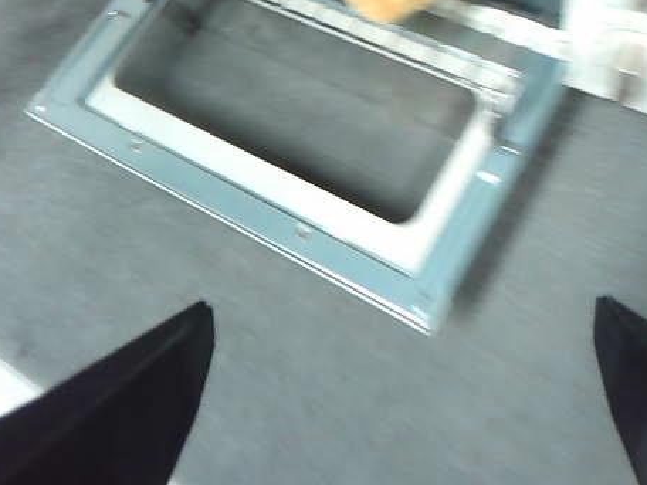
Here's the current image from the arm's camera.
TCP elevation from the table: 0.231 metres.
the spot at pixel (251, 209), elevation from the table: 0.041 metres.
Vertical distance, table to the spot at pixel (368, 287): 0.044 metres.
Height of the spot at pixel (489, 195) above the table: 0.043 metres.
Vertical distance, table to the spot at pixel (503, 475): 0.000 metres.
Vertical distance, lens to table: 0.354 metres.
